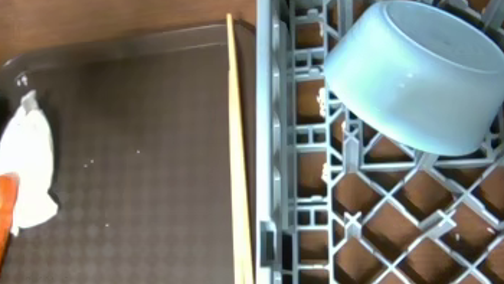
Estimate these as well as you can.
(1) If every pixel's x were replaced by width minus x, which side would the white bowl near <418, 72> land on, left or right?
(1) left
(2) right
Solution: 1
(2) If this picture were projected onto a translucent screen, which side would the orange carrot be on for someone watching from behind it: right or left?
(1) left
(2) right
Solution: 2
